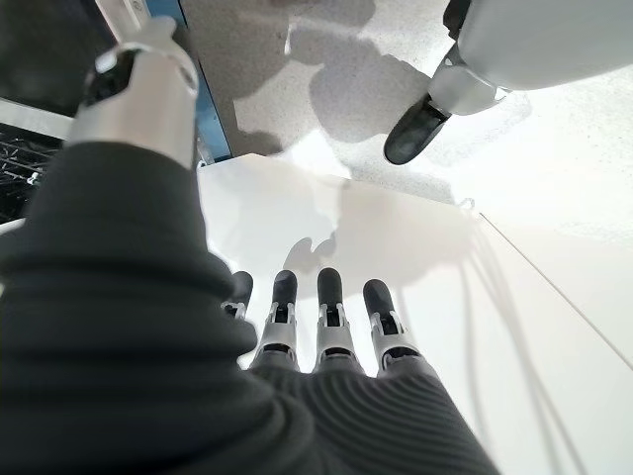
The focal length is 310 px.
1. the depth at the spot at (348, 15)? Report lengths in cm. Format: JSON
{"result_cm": 54.2}
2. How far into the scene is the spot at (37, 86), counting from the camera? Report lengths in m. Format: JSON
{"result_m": 0.453}
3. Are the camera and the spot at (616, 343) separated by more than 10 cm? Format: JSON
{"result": true}
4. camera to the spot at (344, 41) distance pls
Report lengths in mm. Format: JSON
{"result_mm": 556}
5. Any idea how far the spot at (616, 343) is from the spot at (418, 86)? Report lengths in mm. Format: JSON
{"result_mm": 463}
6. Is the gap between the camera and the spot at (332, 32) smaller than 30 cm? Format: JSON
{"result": false}
